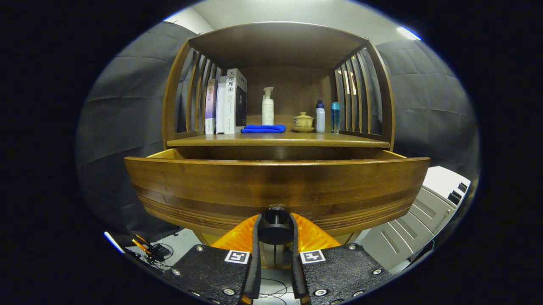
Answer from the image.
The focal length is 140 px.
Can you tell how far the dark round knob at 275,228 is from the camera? 10.9 cm
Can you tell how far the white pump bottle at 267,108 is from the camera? 46.9 cm
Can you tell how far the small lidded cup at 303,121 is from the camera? 47.0 cm
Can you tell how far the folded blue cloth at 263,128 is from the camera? 45.3 cm
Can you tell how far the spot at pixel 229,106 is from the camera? 40.4 cm
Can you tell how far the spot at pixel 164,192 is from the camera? 14.8 cm
